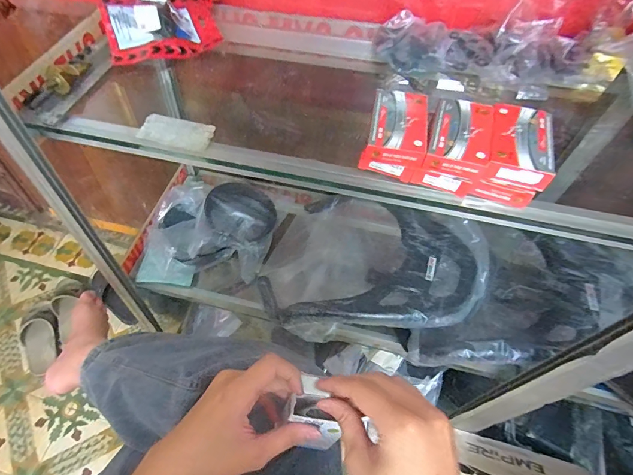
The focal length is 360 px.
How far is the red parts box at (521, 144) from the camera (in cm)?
35.6
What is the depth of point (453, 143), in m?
0.355
